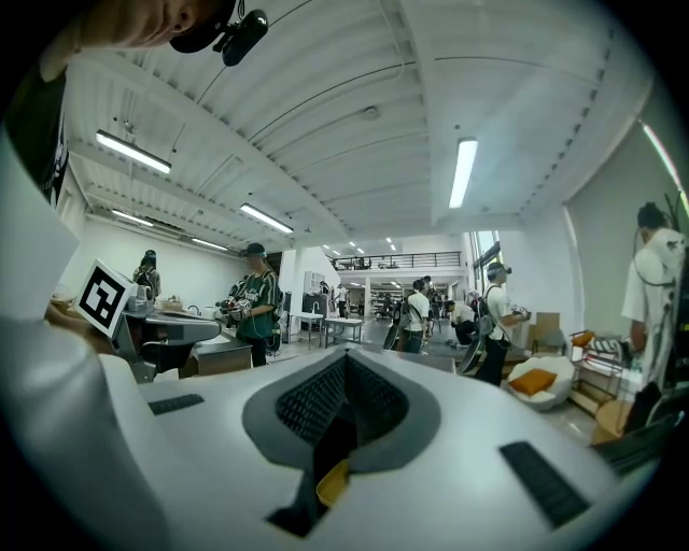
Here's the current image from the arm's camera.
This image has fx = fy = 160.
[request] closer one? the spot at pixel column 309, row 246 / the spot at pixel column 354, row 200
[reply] the spot at pixel column 354, row 200
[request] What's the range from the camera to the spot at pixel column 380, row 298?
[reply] 4.32 m
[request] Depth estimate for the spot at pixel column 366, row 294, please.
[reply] 4.24 m
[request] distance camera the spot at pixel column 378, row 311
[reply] 4.26 m
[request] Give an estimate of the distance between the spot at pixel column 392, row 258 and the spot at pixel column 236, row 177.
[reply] 3.84 m
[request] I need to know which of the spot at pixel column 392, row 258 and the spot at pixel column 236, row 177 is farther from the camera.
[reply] the spot at pixel column 392, row 258
